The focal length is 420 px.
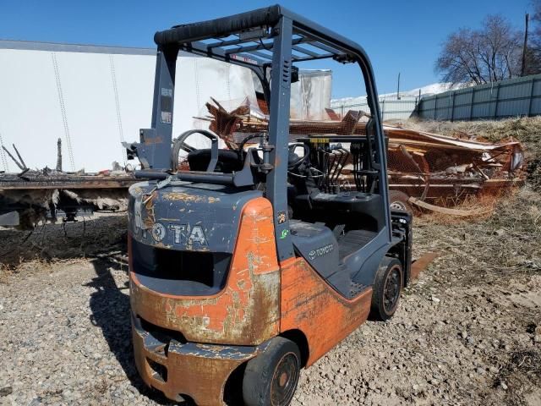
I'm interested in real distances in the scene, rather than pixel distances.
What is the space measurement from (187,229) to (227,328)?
62 centimetres

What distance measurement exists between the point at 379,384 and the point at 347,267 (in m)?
0.86

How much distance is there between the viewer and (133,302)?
2779 millimetres

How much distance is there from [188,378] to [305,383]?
991 millimetres

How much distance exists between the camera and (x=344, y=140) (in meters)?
4.26

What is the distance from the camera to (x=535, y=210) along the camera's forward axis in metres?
7.64

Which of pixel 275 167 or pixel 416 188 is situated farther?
pixel 416 188

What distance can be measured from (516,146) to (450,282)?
221 inches

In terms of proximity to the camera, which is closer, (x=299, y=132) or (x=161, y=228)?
(x=161, y=228)

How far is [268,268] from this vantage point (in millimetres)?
2418

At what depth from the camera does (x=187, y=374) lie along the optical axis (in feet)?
8.07

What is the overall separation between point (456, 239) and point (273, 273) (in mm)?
5071

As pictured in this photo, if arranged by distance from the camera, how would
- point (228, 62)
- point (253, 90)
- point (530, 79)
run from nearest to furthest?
point (228, 62) < point (253, 90) < point (530, 79)

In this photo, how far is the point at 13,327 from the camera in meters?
3.82

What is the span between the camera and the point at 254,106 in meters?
9.04

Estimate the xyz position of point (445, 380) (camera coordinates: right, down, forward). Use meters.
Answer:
(1.29, 1.30, 3.10)

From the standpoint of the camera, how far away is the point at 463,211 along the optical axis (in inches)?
304

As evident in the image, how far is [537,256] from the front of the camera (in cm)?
568

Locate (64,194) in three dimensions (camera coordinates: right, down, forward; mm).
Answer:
(-2265, -98, 4633)

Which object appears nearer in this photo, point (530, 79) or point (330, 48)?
point (330, 48)

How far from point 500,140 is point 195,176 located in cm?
1070

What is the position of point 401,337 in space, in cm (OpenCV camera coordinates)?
(114, 118, 368)

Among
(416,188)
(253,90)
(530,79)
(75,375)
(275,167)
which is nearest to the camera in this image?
(275,167)
